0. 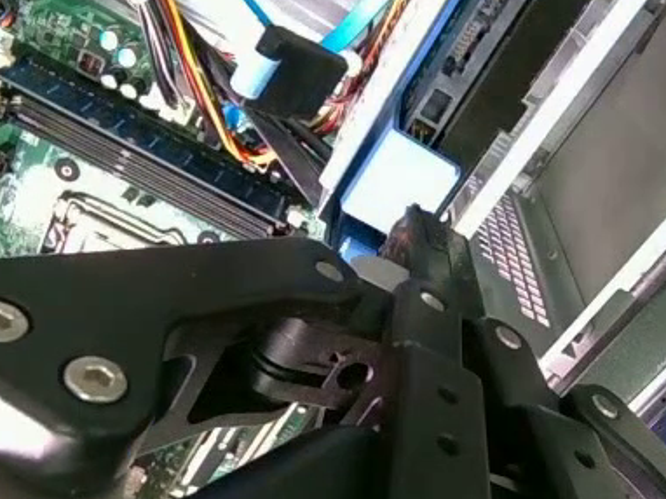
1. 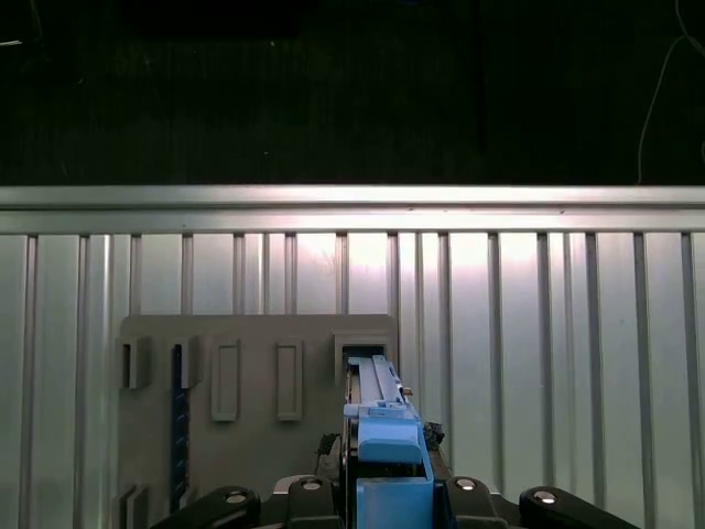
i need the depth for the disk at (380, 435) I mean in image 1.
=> 0.12 m.
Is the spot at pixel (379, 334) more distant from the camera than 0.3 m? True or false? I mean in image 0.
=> False.
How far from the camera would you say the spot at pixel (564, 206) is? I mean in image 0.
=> 0.29 m.
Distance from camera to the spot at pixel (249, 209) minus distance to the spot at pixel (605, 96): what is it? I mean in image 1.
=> -0.85 m.
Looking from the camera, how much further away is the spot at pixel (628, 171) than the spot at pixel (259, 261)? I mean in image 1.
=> 0.84 m.
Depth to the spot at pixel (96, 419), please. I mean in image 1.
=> 0.32 m.
